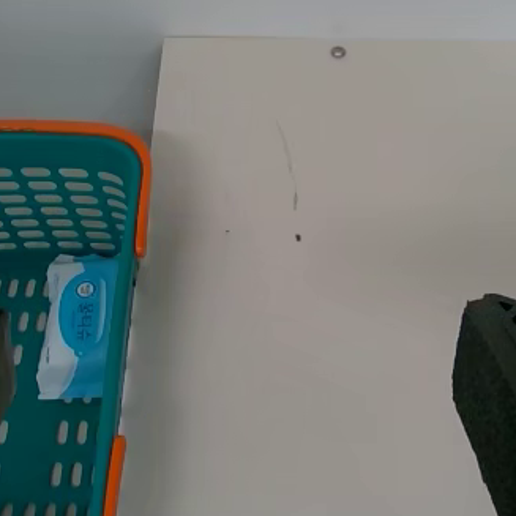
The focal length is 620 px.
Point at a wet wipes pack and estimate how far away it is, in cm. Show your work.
Pixel: (81, 283)
Edges: (69, 398), (84, 258)
Apparent size = sqrt((84 - 69)^2 + (398 - 258)^2) = 141 px
Physical size ≈ 13.3 cm
Depth = focal length * physical size / apparent size = 620 * 13.3 / 141 = 58.5 cm
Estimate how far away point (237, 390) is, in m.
0.450
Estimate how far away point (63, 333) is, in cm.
56.0
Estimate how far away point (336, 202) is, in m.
0.519
